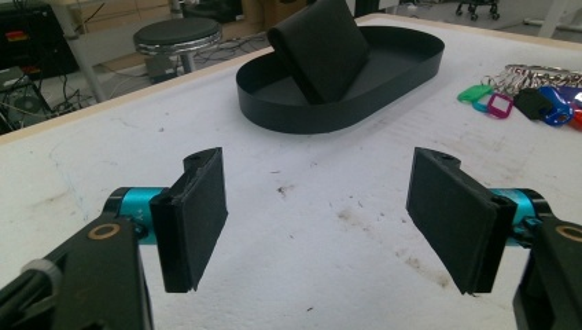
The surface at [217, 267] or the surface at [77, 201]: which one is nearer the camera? The surface at [217, 267].
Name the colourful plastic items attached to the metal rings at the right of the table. Key tags
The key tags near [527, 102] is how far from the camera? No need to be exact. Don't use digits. Twenty-nine centimetres.
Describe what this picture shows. A robot gripper with two black fingers is open over a scuffed white table that holds a black oval tray with a dark wallet-like object in it and a bunch of colourful key tags.
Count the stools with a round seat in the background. One
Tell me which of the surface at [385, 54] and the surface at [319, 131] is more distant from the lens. The surface at [385, 54].
